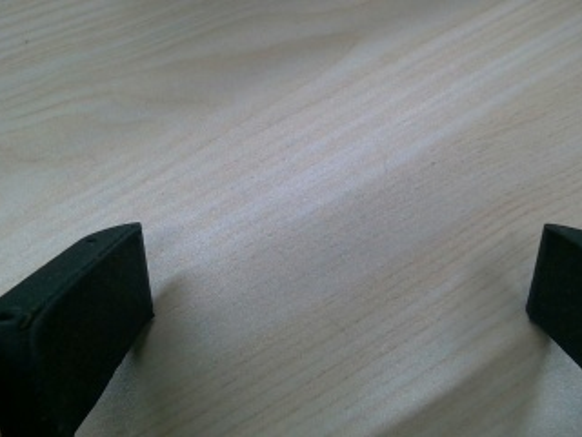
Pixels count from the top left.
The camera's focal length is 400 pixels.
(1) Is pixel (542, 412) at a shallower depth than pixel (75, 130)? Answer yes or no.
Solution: Yes
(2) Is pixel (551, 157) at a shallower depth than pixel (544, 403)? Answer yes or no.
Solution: No
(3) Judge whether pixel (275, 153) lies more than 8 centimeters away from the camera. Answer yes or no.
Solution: Yes
